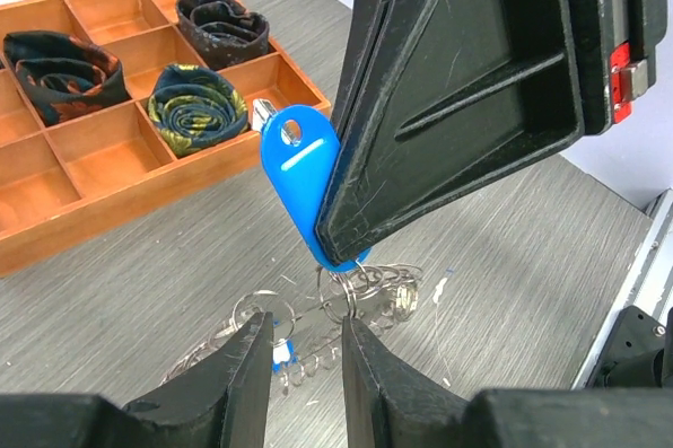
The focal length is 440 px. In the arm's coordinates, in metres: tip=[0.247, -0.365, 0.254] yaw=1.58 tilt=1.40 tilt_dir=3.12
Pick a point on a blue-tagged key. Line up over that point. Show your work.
Blue-tagged key: pixel (302, 181)
Going straight down, the gripper lands at: (305, 323)
Error right in the image ≈ -0.009 m
Error up in the image ≈ 0.017 m
Image right, in the arm's axes = (cos(yaw), sin(yaw)) = (cos(1.58), sin(1.58)) = (-0.009, 1.000)
Image up, in the arm's axes = (-sin(yaw), cos(yaw)) = (-1.000, -0.009)
Move = error right × image right + error up × image up = -0.009 × (-0.009, 1.000) + 0.017 × (-1.000, -0.009) = (-0.017, -0.009) m
New position = tip + move = (0.247, -0.365) + (-0.017, -0.009) = (0.230, -0.374) m
Length of the move = √((-0.017)² + (-0.009)²) = 0.019 m
Lined up to begin with (within 0.02 m)? 0.019 < 0.02, so yes
